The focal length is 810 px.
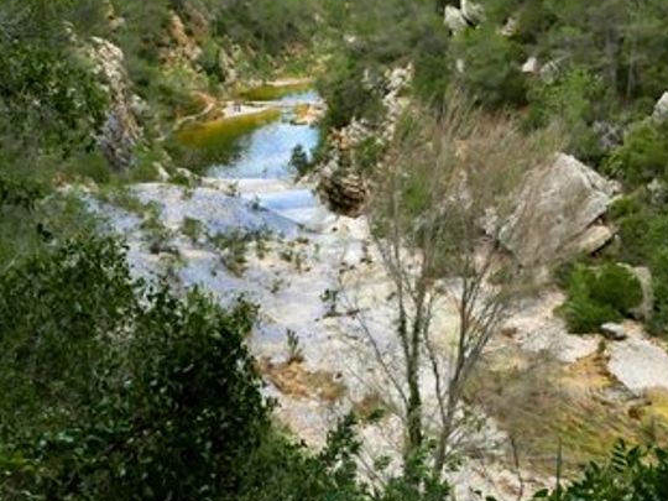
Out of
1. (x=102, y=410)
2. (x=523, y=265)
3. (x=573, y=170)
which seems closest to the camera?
(x=102, y=410)

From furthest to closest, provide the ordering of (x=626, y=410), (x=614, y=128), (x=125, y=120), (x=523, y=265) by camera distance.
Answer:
(x=125, y=120) → (x=614, y=128) → (x=626, y=410) → (x=523, y=265)

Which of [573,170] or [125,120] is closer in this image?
[573,170]

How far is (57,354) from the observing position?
628 centimetres

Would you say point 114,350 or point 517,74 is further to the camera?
point 517,74

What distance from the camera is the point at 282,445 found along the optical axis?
24.1 feet

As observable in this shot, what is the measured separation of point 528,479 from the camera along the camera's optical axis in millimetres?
13352

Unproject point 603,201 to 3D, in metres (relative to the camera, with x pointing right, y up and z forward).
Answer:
(7.51, 1.37, 21.84)

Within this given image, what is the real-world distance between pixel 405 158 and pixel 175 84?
137 ft

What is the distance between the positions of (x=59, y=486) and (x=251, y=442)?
1.51 meters

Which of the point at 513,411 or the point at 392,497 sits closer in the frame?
the point at 392,497

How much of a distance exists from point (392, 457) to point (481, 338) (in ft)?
8.40

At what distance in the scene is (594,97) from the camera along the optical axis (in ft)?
84.4

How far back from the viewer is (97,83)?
6.61 m

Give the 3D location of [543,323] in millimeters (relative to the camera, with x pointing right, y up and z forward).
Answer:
(5053, -1748, 19113)

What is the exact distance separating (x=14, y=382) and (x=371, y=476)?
4.86 metres

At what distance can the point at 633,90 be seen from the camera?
26185 millimetres

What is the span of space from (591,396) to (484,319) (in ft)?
13.9

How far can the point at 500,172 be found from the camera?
42.3 ft

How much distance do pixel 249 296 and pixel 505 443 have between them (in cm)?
734

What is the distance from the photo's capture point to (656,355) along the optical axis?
17331 mm

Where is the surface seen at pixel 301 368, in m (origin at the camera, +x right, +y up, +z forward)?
(-0.60, -2.39, 17.14)

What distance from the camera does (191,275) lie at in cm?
1974
